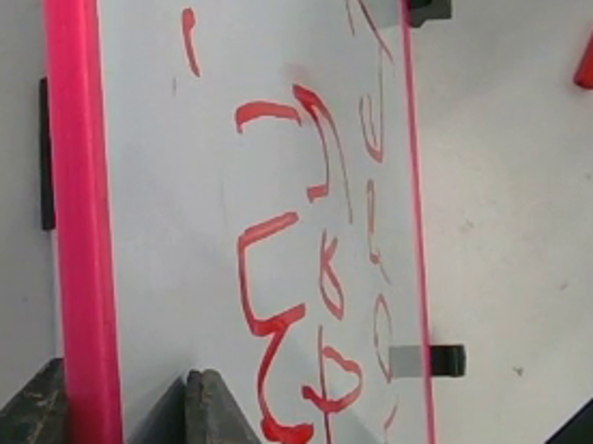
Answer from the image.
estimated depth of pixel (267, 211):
19.1 cm
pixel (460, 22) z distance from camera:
43.8 cm
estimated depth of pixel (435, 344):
41.2 cm
